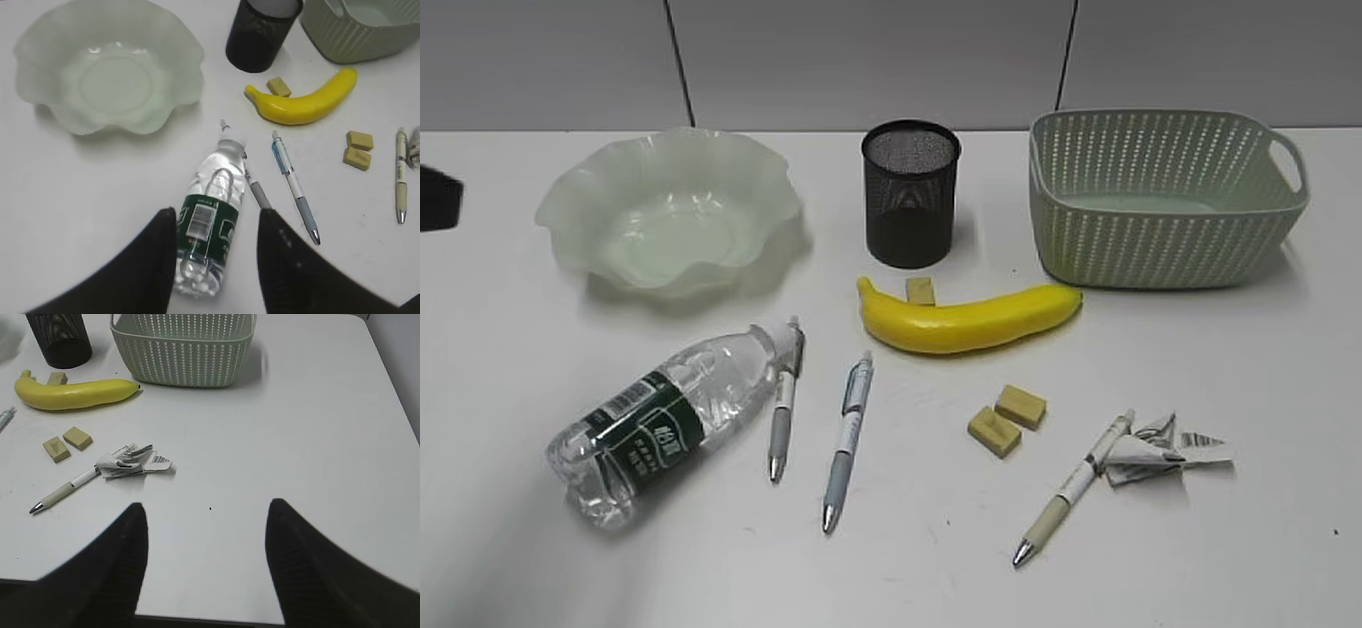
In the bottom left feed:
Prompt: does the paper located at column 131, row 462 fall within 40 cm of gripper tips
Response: Yep

